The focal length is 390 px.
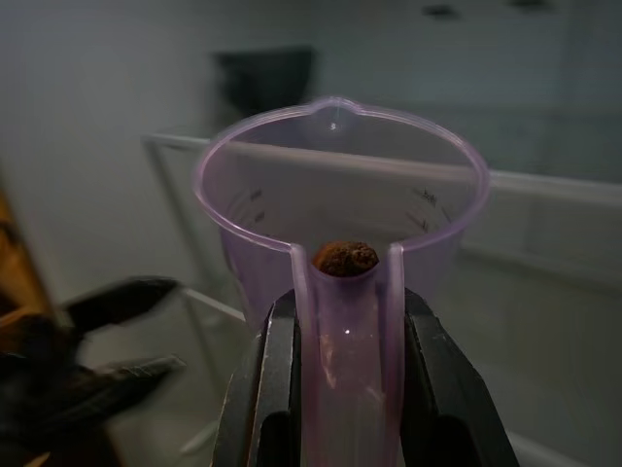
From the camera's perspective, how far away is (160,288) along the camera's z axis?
0.263 metres

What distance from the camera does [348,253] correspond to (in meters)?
0.108

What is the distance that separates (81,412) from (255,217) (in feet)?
0.450

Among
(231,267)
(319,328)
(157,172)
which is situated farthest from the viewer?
(157,172)

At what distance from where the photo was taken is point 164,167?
402 millimetres

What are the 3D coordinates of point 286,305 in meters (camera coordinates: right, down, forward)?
(-0.005, 0.017, 0.085)

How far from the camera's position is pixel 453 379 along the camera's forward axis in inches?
2.69

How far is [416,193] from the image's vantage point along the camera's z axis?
14.4 cm

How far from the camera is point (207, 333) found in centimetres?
48.1

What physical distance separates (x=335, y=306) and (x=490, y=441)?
0.138 ft

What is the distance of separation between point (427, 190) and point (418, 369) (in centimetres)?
8.3

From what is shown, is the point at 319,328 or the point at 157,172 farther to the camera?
the point at 157,172

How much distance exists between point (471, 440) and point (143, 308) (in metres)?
0.240

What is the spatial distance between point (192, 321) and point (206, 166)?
0.370 meters

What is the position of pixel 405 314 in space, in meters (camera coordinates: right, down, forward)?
(0.020, 0.018, 0.082)

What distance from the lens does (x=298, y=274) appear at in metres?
0.090

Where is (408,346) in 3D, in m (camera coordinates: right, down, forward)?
(0.019, 0.023, 0.077)

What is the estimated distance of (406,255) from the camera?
3.79 inches

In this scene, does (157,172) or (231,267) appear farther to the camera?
(157,172)

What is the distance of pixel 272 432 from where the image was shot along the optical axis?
0.063 meters

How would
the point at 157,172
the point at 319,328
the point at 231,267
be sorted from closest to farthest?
1. the point at 319,328
2. the point at 231,267
3. the point at 157,172

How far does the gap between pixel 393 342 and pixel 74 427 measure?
190 millimetres
